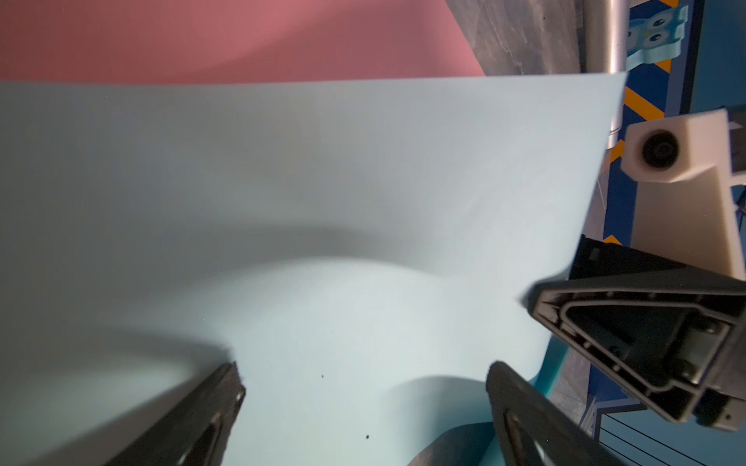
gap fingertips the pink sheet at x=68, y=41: 12.3 cm
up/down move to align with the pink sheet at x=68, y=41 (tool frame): 9.8 cm up
